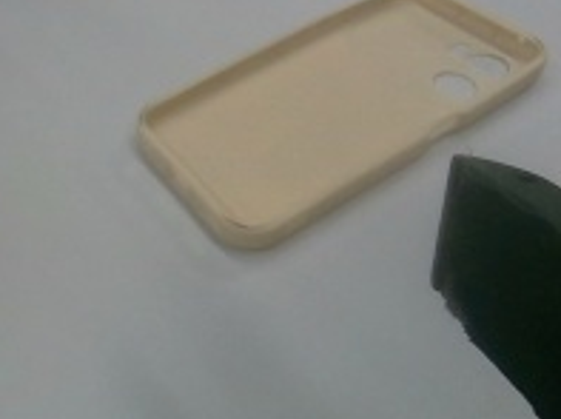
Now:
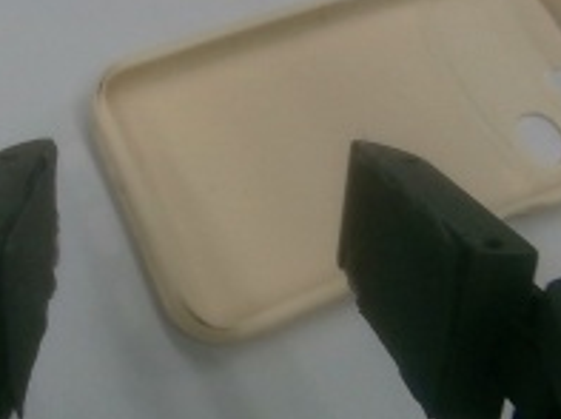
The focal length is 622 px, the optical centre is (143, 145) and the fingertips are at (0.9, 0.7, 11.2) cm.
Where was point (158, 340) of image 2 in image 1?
[219, 252]
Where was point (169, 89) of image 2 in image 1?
[189, 115]
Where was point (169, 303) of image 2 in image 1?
[219, 227]
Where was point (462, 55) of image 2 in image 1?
[383, 52]
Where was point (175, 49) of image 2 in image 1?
[185, 89]
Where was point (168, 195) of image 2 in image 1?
[204, 171]
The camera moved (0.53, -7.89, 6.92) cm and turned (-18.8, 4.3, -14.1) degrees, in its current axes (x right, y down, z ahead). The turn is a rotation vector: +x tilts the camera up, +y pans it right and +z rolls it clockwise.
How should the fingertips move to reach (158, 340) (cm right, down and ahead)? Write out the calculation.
Match in image 1: (219, 252)
Lens distortion: small
Corrected for the turn = (219, 252) rotated by (18.8, -4.3, 14.1) degrees = (169, 57)
Disparity in y = 57 - 340 = -283 px
Pixels from centre = 57 - 145 = -88 px
Depth = (focal length · move down - pixels from centre · move ahead) / disparity = (622 · (-7.89) - (-88) · 6.92) / (-283) = (-4907.58 - (-608.96)) / (-283) = -4298.62 / (-283) = 15.2 cm
Right of the camera = (x - centre x) · depth / focal length = (158 - 143) · 15.2 / 622 = 0.4 cm
Down from the camera = (y - centre y) · depth / focal length = (340 - 145) · 15.2 / 622 = 4.8 cm
From the fingertips = (right, down, depth) - fingertips = (0.4, 4.8, 15.2) - (0.9, 0.7, 11.2) = (-0.5, 4.1, 4.0) cm
Is that point where the fingertips would close? no
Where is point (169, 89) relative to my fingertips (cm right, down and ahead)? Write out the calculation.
Match in image 1: (189, 115)
Lens distortion: small
Corrected for the turn = (189, 115) rotated by (18.8, -4.3, 14.1) degrees = (177, -91)
Disparity in y = -91 - 89 = -180 px
Pixels from centre = -91 - 145 = -236 px
Depth = (focal length · move down - pixels from centre · move ahead) / disparity = (622 · (-7.89) - (-236) · 6.92) / (-180) = (-4907.58 - (-1633.12)) / (-180) = -3274.46 / (-180) = 18.2 cm
Right of the camera = (x - centre x) · depth / focal length = (169 - 143) · 18.2 / 622 = 0.8 cm
Down from the camera = (y - centre y) · depth / focal length = (89 - 145) · 18.2 / 622 = -1.6 cm
From the fingertips = (right, down, depth) - fingertips = (0.8, -1.6, 18.2) - (0.9, 0.7, 11.2) = (-0.1, -2.3, 7.0) cm
Is that point where the fingertips would close? no
